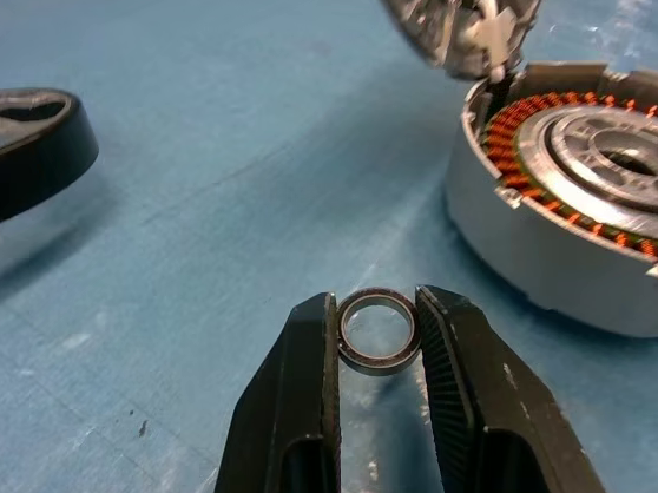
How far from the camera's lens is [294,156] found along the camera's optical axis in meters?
0.169

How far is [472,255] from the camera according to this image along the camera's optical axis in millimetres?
142

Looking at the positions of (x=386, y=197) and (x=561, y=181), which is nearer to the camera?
(x=561, y=181)

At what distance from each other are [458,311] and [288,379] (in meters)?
0.034

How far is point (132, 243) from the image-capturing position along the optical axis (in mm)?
138

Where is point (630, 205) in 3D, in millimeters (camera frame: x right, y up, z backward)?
(75, 10, -115)

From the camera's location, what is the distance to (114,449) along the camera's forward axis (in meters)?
0.100

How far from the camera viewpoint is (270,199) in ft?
0.503

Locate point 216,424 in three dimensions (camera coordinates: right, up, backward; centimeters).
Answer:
(-2.5, -4.0, -10.4)

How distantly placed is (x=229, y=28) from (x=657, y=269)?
21.8 cm

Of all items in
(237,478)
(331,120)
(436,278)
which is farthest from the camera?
(331,120)

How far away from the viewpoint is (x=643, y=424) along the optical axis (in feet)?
0.360

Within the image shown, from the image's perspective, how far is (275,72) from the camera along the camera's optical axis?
0.208 meters

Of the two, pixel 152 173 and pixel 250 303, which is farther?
pixel 152 173

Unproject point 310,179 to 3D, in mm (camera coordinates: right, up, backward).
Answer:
(-6, 23, -161)

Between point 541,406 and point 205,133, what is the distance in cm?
14.9

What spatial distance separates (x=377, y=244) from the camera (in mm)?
142

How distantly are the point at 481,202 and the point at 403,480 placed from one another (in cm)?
6.7

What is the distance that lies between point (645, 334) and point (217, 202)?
124 mm

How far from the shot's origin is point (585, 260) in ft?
0.328

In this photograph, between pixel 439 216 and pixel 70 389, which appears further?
pixel 439 216

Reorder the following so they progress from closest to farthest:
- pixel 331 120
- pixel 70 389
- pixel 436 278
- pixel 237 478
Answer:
pixel 237 478 < pixel 70 389 < pixel 436 278 < pixel 331 120

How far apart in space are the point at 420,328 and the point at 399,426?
0.91 inches
